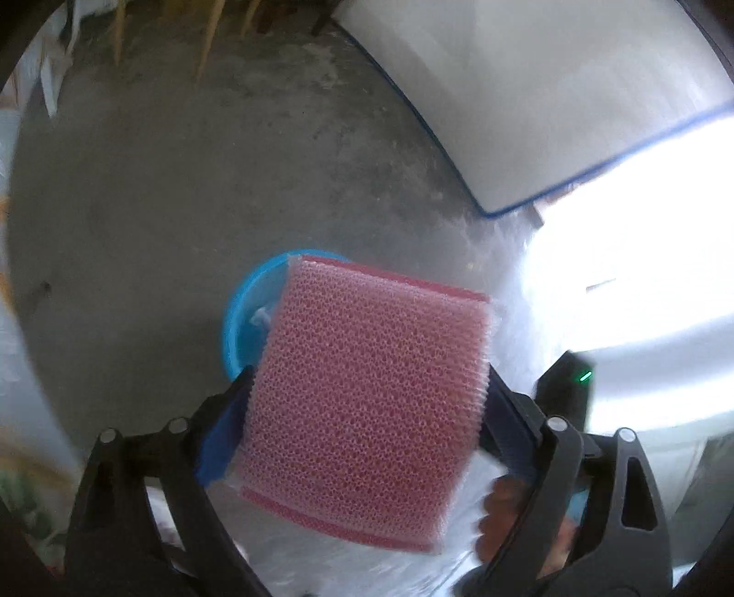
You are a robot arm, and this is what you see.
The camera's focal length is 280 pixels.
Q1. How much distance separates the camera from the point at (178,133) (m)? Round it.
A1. 0.50 m.

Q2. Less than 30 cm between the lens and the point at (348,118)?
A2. No.

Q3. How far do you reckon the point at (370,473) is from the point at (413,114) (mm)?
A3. 1278 mm.

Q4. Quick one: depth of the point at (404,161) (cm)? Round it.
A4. 90 cm.

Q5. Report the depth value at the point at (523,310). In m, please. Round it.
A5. 1.12 m.

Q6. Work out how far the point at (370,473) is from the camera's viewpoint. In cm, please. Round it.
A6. 8 cm.

